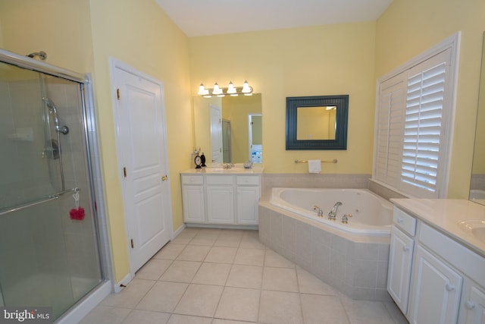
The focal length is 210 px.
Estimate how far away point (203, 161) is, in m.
3.487
